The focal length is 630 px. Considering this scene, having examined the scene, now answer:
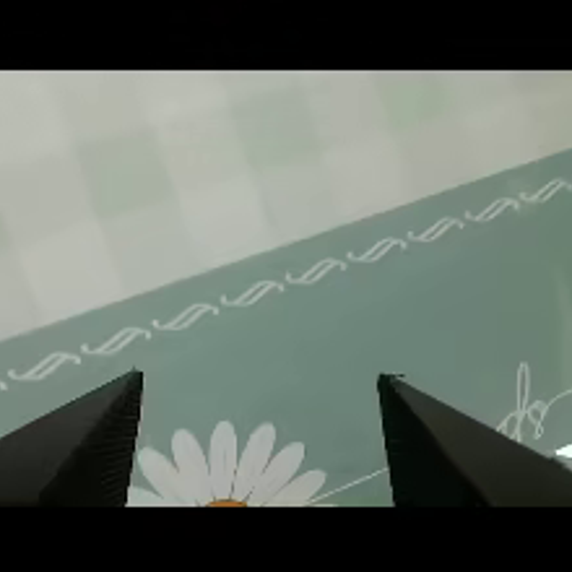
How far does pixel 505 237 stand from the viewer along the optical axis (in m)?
0.35

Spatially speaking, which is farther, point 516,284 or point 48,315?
point 516,284

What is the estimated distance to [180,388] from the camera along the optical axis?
0.30 m

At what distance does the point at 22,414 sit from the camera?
28.4 centimetres

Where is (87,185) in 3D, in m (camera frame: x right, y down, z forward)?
(-0.094, -0.048, 0.295)

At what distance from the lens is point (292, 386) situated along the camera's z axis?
316 millimetres

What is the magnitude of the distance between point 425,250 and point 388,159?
0.05 meters

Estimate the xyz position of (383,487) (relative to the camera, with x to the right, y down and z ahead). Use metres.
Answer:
(0.051, 0.106, 0.327)

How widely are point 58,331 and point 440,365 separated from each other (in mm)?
196

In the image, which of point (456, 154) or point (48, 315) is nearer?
point (48, 315)

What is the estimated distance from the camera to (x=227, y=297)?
0.31 m

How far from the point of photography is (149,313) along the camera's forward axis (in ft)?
0.98

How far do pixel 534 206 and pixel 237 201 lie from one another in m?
0.17

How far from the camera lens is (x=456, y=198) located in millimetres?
341

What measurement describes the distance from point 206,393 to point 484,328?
0.15 metres

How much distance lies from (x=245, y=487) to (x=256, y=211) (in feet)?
0.45

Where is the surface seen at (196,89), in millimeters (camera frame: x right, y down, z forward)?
(-44, -97, 310)

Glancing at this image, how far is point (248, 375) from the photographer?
1.018 feet

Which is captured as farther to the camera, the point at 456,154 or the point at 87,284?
the point at 456,154

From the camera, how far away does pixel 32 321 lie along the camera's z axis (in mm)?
286

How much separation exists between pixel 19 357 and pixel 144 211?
8.9cm
